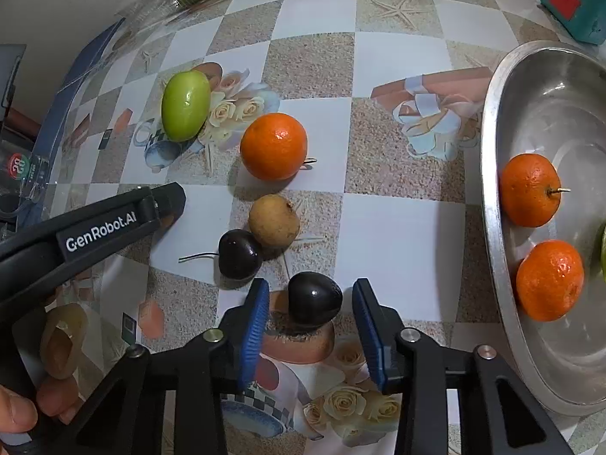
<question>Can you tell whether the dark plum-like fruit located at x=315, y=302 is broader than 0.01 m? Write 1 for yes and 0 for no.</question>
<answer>1</answer>
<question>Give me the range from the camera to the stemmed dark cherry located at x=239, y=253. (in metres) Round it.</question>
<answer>0.13 m or so.</answer>
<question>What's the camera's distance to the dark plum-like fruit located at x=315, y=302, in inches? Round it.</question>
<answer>4 in from the camera.</answer>
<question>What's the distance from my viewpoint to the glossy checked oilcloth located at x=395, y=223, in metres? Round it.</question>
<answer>Somewhere near 0.13 m.</answer>
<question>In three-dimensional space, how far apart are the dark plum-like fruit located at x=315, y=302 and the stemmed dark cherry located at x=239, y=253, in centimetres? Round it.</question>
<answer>Roughly 5 cm.</answer>
